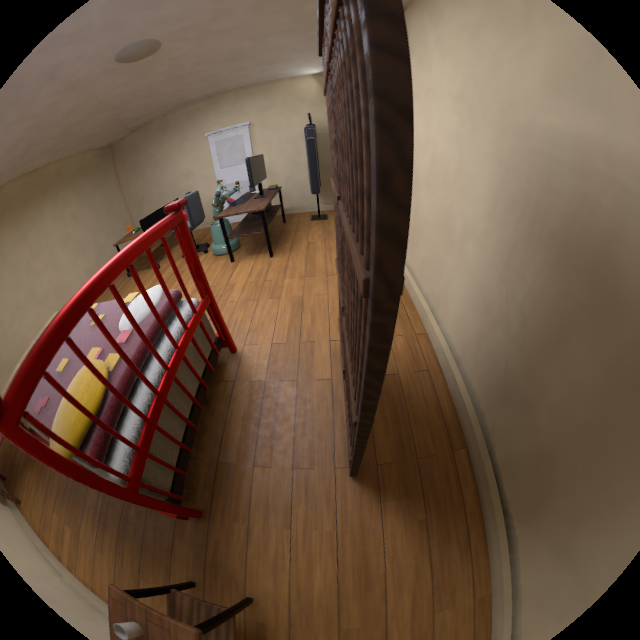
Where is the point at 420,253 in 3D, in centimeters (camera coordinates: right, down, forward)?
(97.0, -64.2, 209.3)

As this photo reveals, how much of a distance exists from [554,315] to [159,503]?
1.844 metres

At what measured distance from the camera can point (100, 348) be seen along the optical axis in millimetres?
971

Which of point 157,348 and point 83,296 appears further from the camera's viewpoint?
point 157,348

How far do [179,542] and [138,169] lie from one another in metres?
6.508

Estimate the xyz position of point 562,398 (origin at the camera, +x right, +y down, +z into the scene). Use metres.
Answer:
(0.953, 0.309, 0.545)

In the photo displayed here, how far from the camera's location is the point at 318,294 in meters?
2.384

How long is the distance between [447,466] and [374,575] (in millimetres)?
746

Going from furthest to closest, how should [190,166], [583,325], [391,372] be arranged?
[190,166] → [391,372] → [583,325]

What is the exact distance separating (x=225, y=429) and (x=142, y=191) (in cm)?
583.9

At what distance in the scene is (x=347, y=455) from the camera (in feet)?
3.981

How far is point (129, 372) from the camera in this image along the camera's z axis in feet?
2.872

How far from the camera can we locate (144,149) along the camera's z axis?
329.0cm

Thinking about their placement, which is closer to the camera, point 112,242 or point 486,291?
point 486,291

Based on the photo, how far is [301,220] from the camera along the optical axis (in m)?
4.226

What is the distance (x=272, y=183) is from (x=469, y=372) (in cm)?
470.2

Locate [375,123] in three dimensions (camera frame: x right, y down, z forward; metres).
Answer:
(0.051, -0.182, 0.163)

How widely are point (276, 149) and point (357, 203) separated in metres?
4.728

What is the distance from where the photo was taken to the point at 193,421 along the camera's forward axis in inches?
48.08

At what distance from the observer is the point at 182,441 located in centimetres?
108.8

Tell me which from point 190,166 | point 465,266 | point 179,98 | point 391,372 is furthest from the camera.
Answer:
point 190,166

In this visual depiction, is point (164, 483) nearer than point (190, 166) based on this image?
Yes

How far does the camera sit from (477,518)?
0.776 m
